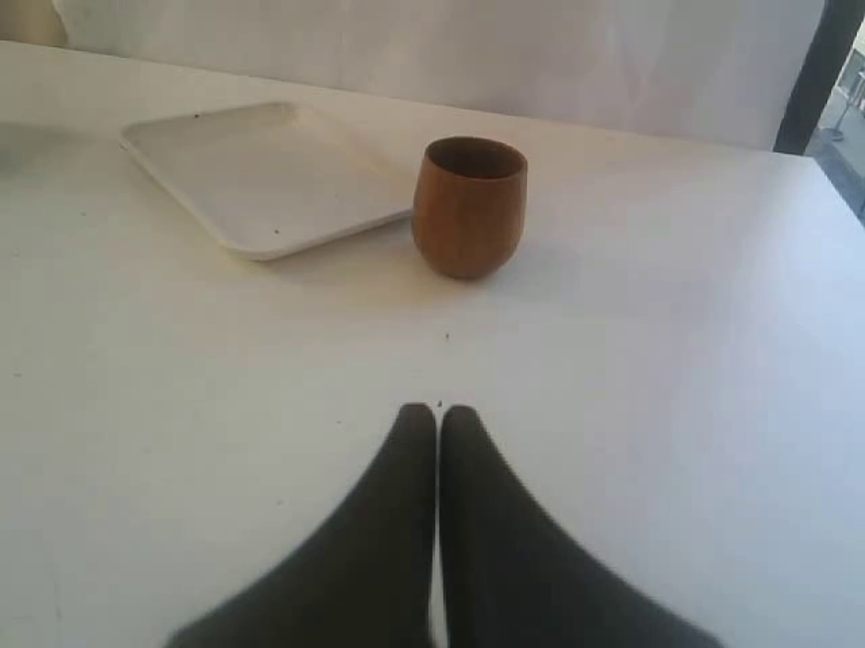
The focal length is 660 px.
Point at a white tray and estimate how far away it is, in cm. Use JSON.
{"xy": [280, 181], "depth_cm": 53.5}
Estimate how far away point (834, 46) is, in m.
0.64
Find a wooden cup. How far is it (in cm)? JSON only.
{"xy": [469, 196], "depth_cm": 39.7}
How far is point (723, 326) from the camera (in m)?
0.43
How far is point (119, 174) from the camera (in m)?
0.52
